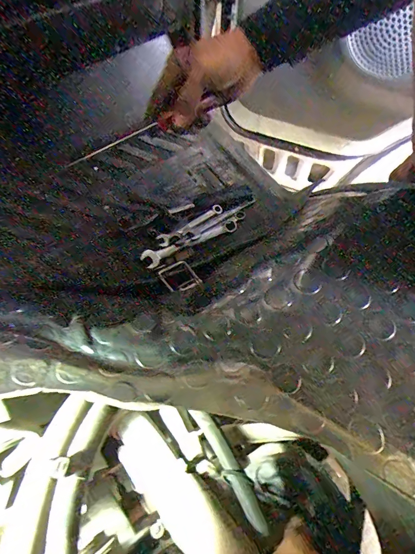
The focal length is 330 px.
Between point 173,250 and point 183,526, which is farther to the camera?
point 173,250

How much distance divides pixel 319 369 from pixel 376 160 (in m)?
0.718

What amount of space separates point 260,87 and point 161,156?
0.231m

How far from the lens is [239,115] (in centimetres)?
72.2

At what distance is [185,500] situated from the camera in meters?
0.342

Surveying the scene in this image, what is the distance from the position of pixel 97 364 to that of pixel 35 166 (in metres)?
0.292

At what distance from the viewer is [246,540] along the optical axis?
0.307 m

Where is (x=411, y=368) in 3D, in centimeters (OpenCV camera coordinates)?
(14.2, 6.4, 22.9)

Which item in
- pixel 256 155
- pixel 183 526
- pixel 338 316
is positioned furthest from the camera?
pixel 256 155

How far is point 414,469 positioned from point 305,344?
99mm

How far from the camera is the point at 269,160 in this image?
87.7 centimetres

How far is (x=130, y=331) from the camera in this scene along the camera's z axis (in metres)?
0.252

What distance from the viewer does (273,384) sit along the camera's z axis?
0.759ft

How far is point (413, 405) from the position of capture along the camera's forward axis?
22.1 centimetres

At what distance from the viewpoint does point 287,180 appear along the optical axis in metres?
0.916

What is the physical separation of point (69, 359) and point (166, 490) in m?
0.210

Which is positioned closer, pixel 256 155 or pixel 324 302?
pixel 324 302

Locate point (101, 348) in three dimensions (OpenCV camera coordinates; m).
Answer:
(-0.079, 0.053, 0.245)

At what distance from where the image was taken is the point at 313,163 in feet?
2.714

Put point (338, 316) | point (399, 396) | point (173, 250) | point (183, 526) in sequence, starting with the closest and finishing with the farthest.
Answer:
point (399, 396)
point (338, 316)
point (183, 526)
point (173, 250)

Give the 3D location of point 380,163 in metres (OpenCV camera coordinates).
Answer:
(0.412, -0.271, 0.784)

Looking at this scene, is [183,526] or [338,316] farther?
[183,526]

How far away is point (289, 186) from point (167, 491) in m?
0.809
